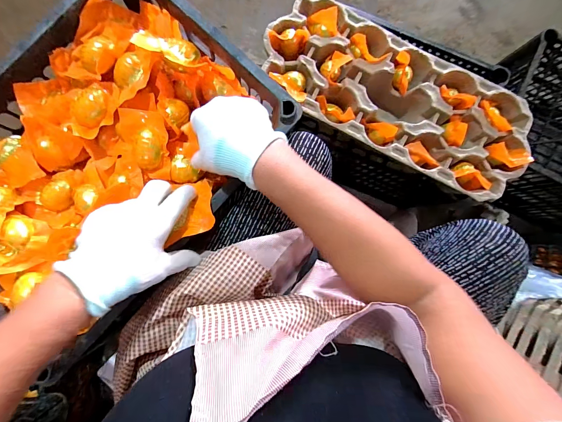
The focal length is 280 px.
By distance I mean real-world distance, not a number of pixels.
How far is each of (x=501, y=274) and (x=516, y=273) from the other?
19 millimetres

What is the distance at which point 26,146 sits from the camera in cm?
36.7

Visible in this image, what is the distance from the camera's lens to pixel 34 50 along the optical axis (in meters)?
0.338

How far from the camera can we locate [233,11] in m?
0.853

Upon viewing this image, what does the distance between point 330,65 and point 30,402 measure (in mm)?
814

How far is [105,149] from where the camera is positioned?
404 millimetres

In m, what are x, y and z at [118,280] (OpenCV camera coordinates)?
(-0.148, 0.064, 0.252)

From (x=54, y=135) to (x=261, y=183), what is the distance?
1.043 ft

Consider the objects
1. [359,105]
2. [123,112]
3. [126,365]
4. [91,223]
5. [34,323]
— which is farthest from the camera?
[359,105]

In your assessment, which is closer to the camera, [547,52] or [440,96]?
[440,96]

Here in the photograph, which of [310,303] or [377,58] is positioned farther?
[377,58]

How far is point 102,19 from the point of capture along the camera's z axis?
0.374 m

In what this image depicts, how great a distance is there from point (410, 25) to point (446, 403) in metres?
1.059

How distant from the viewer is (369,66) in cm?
53.1

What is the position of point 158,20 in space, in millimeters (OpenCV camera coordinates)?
(-171, -263, 388)

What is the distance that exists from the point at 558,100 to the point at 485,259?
0.686 meters

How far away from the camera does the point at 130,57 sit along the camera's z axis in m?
0.370

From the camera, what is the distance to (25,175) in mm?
371

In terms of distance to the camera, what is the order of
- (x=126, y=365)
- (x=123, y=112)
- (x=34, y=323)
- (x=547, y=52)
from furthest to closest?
(x=547, y=52) > (x=123, y=112) > (x=126, y=365) > (x=34, y=323)

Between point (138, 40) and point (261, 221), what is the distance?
25.7 cm

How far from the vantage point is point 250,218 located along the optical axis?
1.156 ft

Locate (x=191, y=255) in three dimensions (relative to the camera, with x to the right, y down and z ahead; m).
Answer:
(-0.107, 0.053, 0.332)

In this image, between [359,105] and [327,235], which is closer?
[327,235]
